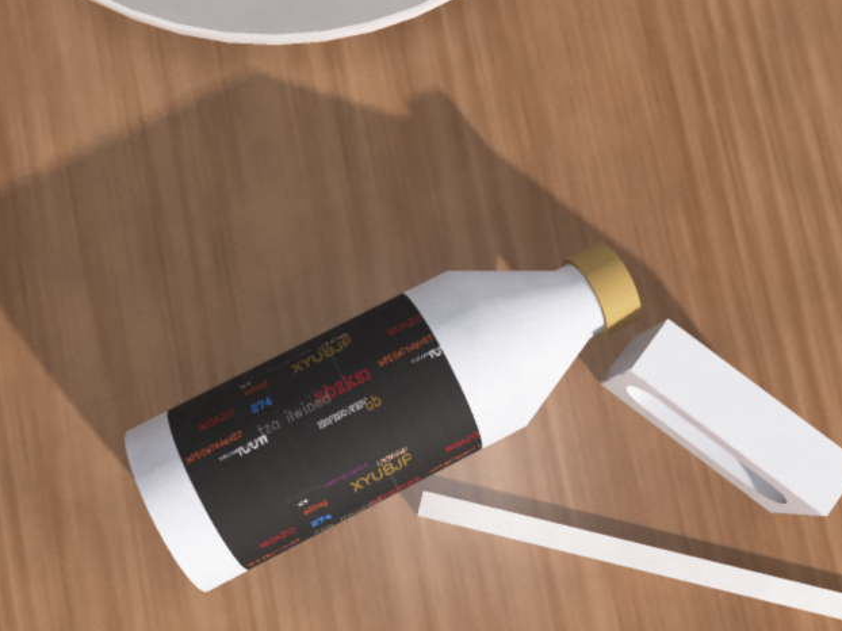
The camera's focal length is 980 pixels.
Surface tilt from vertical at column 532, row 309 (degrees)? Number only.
63
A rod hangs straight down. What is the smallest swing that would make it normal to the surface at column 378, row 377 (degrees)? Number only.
11
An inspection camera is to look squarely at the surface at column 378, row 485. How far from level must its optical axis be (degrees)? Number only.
33
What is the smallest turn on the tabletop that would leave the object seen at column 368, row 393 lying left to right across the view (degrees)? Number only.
27
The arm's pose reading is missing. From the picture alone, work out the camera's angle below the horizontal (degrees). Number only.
80
